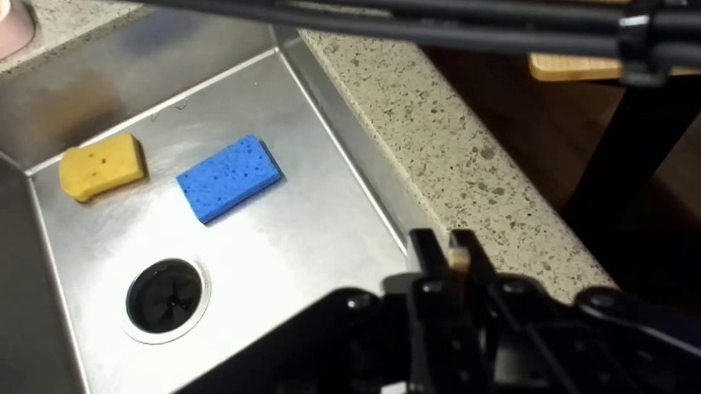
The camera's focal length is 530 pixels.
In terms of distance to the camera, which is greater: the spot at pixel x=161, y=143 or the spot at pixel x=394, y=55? the spot at pixel x=161, y=143
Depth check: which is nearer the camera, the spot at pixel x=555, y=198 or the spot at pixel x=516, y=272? the spot at pixel x=516, y=272
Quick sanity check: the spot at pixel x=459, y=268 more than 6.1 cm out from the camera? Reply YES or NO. YES
